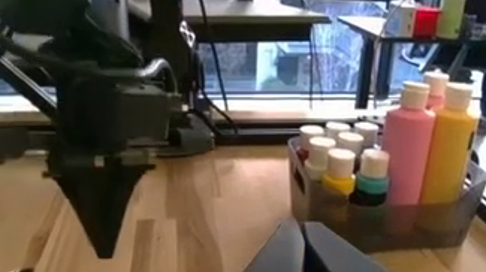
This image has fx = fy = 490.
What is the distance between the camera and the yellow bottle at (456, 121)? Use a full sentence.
The scene depth at the yellow bottle at (456, 121) is 48.8 cm.
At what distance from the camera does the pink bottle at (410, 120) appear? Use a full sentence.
The pink bottle at (410, 120) has a depth from the camera of 48.5 cm.
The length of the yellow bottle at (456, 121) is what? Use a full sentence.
In real life, the yellow bottle at (456, 121) is about 12.7 cm long.
